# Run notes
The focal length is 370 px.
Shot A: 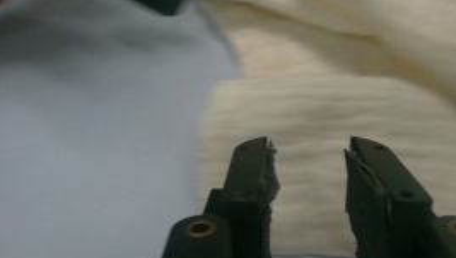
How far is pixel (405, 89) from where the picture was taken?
156 millimeters

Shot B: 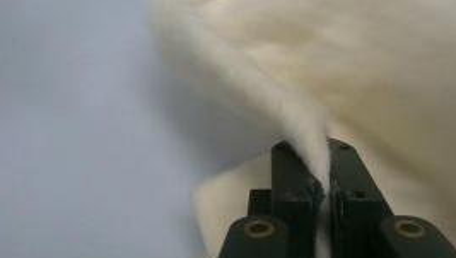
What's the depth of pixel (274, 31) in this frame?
172 millimeters

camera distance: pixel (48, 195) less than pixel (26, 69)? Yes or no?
Yes

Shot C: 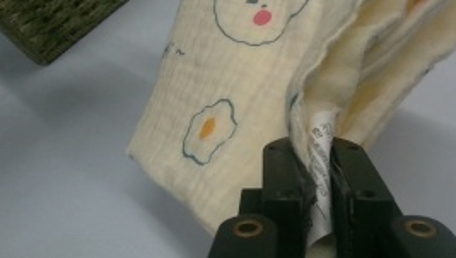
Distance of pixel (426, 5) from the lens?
93 millimeters

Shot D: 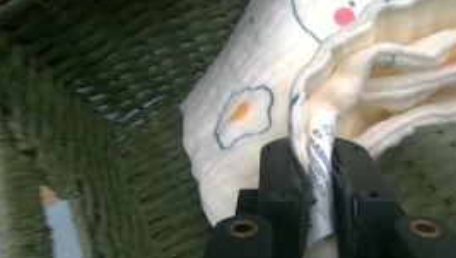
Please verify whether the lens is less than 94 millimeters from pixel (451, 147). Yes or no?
No

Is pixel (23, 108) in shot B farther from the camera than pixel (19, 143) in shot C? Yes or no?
No

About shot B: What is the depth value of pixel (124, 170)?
155 millimeters

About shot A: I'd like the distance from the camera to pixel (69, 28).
253 millimeters

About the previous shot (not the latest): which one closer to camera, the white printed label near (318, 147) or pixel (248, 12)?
The white printed label near (318, 147)

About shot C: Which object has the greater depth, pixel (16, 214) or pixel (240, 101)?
Pixel (16, 214)

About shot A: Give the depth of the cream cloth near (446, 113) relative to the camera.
146 millimeters

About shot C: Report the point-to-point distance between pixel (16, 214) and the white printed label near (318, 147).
236 millimeters

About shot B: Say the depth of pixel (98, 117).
171 millimeters

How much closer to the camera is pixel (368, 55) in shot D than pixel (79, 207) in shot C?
145 millimeters

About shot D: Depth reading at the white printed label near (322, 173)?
88 millimeters

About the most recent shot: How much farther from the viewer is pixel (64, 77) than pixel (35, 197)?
95 millimeters

